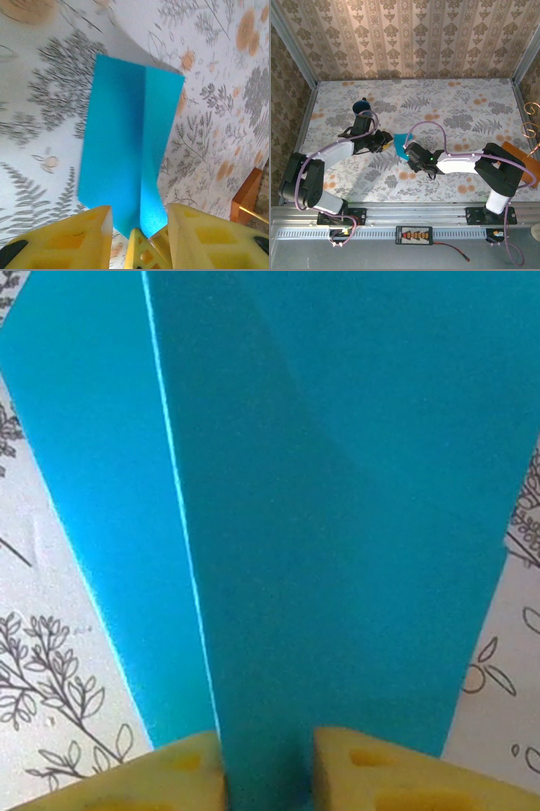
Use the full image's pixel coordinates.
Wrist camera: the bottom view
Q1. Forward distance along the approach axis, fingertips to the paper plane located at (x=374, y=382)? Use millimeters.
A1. 37 millimeters along the approach axis.

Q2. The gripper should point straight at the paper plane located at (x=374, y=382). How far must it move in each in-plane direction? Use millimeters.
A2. Just 18 millimeters to the right and 49 millimeters up.

